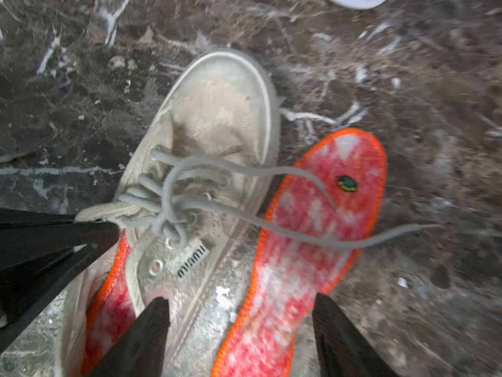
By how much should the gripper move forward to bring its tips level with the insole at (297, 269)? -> approximately 63mm
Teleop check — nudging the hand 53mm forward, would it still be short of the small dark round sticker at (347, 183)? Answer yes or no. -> yes
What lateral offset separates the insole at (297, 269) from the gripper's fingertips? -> 43mm right
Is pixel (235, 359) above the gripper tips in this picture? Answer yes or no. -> no
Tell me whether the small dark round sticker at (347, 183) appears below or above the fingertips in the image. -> above
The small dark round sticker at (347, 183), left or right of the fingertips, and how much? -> 89mm right
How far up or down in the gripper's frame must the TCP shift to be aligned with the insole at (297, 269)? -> 47mm down
